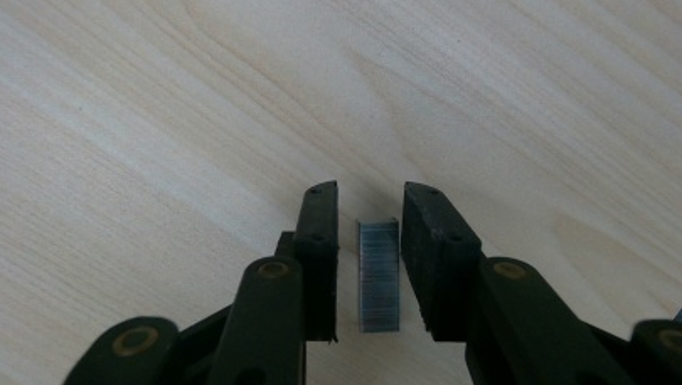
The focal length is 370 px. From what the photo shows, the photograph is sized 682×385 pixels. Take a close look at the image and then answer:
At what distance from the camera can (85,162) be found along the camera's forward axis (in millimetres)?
114

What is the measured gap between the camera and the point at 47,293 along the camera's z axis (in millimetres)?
118

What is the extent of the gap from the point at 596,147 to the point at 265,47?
11.4cm

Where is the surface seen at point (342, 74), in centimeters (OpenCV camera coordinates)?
(0.1, -3.7, 11.6)

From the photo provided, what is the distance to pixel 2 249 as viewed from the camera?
4.57 inches

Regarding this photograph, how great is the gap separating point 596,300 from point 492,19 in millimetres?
104

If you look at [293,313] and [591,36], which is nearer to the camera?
[293,313]

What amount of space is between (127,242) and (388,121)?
93 mm

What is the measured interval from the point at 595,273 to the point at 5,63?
0.204 metres

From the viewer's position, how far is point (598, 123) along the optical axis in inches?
4.80

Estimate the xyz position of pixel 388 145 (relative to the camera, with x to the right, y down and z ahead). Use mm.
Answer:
(15, -15, 119)

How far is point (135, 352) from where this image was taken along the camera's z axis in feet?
0.178

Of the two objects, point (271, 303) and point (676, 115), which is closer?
point (271, 303)

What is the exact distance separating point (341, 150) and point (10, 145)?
0.103 metres

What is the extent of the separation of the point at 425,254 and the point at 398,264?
1.6cm

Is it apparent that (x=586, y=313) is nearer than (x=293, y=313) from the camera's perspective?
No

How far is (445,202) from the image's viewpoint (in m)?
0.086

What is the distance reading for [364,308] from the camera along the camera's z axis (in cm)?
9.4

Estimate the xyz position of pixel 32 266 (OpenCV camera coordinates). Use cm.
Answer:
(-10.0, 2.4, 11.7)

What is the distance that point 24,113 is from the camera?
11.2 cm

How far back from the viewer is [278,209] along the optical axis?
0.119 m
